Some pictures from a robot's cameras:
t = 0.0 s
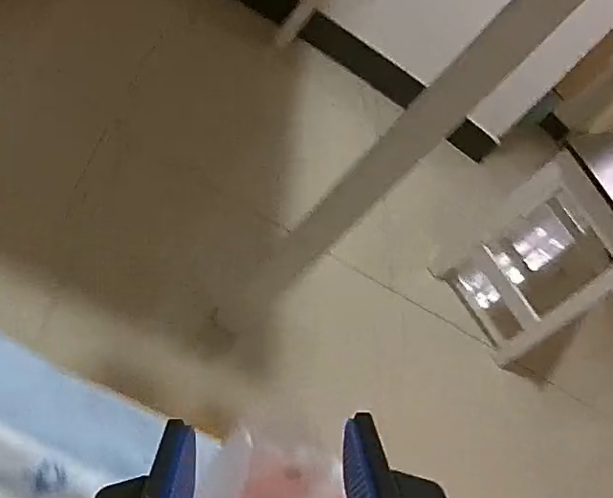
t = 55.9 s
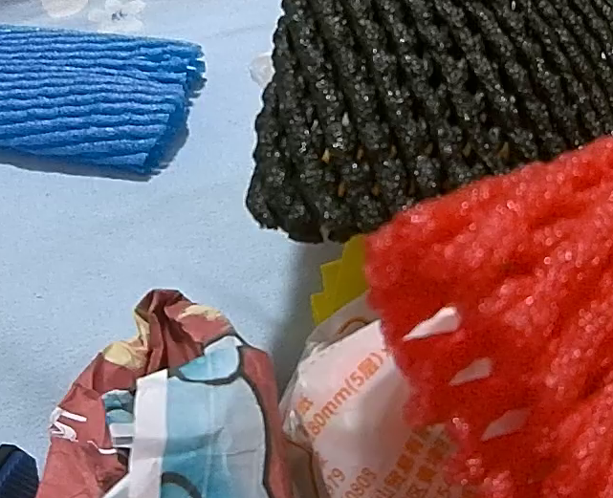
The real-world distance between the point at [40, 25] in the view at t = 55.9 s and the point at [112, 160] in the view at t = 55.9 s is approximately 0.1 metres.
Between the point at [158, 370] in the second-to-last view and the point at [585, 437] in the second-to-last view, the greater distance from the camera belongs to the point at [585, 437] in the second-to-last view.
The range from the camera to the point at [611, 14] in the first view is 1.6 metres.
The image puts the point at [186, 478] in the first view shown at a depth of 0.1 metres.
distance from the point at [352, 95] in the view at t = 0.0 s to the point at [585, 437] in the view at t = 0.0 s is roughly 1.2 metres
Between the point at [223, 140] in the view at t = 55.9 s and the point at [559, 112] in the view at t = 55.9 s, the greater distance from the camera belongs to the point at [223, 140] in the view at t = 55.9 s.
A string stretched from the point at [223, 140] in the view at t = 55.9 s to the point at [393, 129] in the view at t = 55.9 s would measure 0.1 metres.
